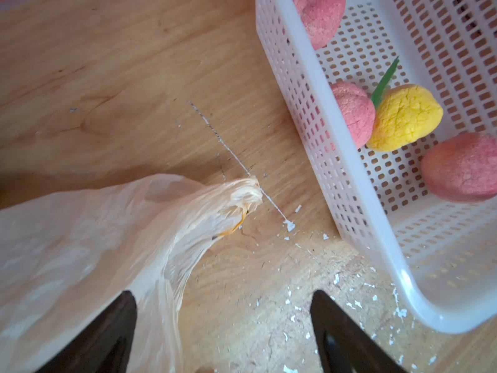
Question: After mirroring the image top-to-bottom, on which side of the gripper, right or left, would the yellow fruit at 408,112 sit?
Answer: right

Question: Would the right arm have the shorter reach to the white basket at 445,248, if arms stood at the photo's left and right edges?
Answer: yes

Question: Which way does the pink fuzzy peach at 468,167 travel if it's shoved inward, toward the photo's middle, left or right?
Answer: left

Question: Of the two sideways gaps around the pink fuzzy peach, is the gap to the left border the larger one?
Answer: yes

